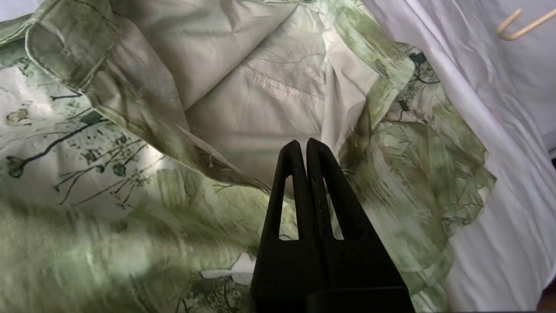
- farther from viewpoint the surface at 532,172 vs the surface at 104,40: The surface at 532,172
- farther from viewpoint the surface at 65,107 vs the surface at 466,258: The surface at 466,258
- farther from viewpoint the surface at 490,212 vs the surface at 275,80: The surface at 490,212
